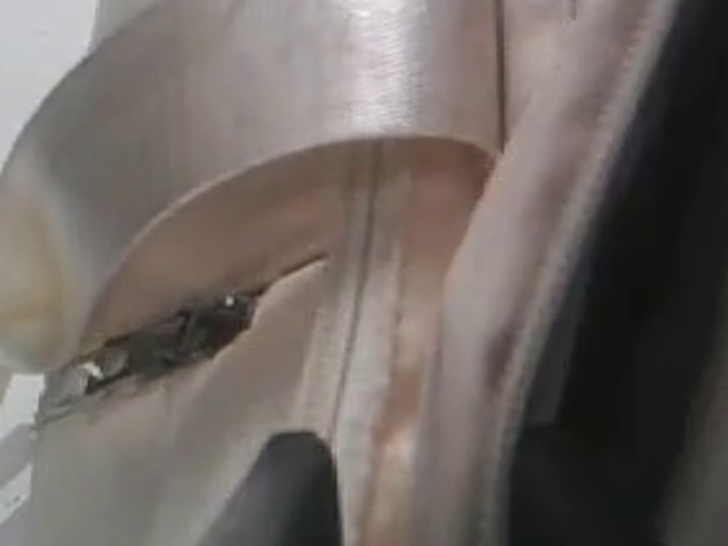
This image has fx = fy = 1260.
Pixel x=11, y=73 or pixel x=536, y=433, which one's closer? pixel x=536, y=433
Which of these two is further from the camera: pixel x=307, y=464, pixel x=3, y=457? pixel x=3, y=457
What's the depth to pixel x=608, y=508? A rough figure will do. roughly 10 centimetres
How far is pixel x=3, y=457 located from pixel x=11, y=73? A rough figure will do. roughly 11 centimetres
